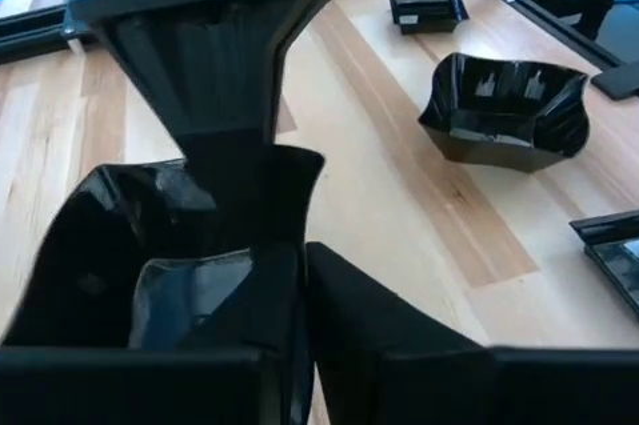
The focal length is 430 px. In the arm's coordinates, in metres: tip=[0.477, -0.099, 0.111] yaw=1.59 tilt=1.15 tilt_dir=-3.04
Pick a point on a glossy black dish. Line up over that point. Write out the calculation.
Glossy black dish: at (503, 119)
Going straight down, the gripper lands at: (336, 418)
Gap right in the image: about 0.140 m
Gap up in the image: about 0.183 m
Image right, in the arm's axes = (cos(yaw), sin(yaw)) = (cos(1.59), sin(1.59)) = (-0.019, 1.000)
Image up, in the arm's axes = (-sin(yaw), cos(yaw)) = (-1.000, -0.019)
Move = gap right * image right + gap up * image up = 0.140 * (-0.019, 1.000) + 0.183 * (-1.000, -0.019) = (-0.186, 0.137) m
Target = tip + move = (0.477, -0.099) + (-0.186, 0.137) = (0.291, 0.038) m
Length of the move = sqrt((-0.186)^2 + 0.137^2) = 0.231 m
Lined up already (within 0.02 m)? 0.231 >= 0.02, so no
